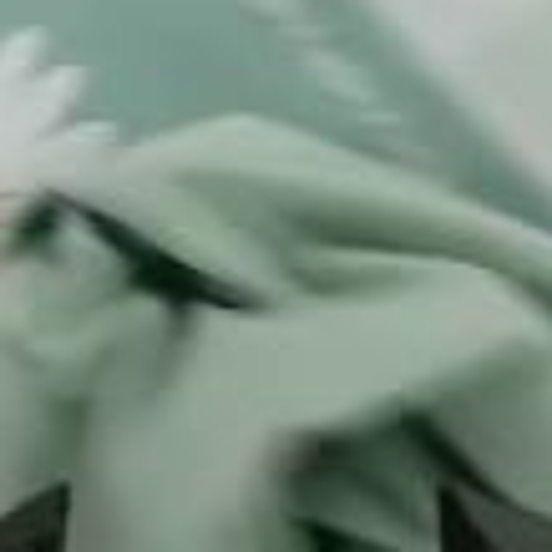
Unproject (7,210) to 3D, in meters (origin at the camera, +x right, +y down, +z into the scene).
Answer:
(-0.082, -0.020, 0.351)

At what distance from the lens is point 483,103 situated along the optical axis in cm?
33.0

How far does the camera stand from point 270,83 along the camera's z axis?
0.342 metres

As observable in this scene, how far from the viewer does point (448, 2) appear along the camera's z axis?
1.101 ft

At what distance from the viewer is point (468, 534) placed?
177 mm

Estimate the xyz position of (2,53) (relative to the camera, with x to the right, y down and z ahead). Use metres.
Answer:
(-0.085, -0.069, 0.359)

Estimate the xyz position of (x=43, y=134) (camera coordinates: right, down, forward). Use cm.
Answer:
(-7.1, -4.3, 35.3)

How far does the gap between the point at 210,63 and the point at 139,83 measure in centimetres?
2.3

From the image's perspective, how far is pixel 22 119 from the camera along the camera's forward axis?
13.98 inches

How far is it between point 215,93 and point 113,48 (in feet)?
0.117

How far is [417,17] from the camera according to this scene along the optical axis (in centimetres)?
33.7

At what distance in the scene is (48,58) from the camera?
35.6 centimetres

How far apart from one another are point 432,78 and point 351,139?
0.029 meters

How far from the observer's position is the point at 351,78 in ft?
1.108

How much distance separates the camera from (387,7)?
0.338 meters
